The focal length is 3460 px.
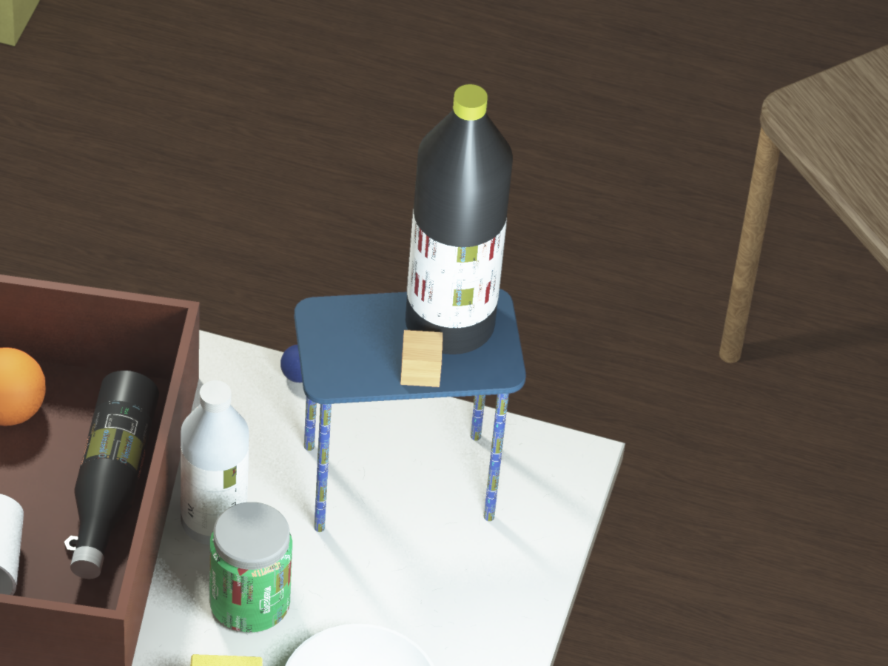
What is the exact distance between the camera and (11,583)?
3366 mm

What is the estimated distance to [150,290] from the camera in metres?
4.518

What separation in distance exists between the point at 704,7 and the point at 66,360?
5.338 ft

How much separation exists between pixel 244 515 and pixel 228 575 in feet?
0.198

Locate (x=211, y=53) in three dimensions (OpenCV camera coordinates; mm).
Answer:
(-324, -389, 4808)

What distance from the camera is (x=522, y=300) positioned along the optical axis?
4.545m

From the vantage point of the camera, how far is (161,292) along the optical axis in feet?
14.820

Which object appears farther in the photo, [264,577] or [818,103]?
[818,103]

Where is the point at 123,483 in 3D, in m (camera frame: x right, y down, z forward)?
(-0.317, 0.149, 3.417)

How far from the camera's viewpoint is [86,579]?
340.4 cm

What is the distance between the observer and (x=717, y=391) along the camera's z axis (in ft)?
14.642

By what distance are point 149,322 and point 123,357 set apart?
2.61 inches

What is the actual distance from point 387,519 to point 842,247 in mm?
1339

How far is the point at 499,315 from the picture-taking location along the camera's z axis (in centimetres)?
337.3

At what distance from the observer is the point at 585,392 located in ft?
14.596

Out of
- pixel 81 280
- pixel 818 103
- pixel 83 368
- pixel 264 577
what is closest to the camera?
pixel 264 577

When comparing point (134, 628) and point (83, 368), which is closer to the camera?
point (134, 628)
